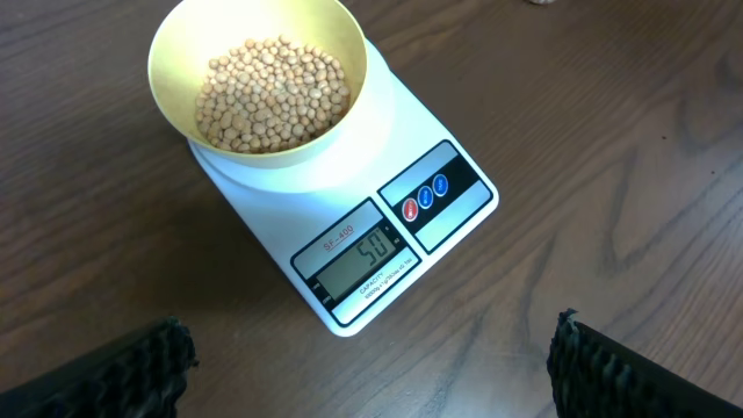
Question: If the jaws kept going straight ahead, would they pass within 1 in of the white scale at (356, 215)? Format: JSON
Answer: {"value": false}

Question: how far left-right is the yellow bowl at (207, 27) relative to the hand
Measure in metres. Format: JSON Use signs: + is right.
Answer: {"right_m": -0.102}

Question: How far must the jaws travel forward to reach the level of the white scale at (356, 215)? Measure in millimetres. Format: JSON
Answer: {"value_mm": 152}

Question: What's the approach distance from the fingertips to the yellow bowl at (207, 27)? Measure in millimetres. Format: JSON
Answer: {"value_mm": 183}

